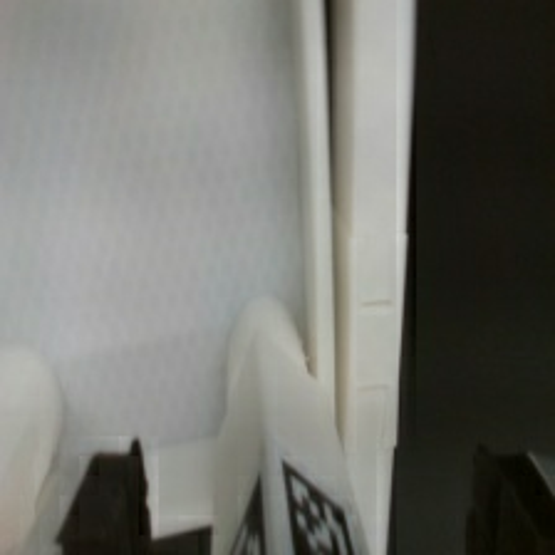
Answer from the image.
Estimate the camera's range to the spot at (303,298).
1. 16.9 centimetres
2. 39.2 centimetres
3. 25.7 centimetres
1.
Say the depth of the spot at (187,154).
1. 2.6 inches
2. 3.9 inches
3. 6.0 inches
3.
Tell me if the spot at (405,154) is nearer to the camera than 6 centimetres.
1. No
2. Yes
1.
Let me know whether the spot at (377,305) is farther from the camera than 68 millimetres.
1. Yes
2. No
1.
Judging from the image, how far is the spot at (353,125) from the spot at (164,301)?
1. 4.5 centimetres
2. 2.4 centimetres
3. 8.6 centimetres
3.
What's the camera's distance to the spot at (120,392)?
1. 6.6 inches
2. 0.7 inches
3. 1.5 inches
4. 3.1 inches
1.
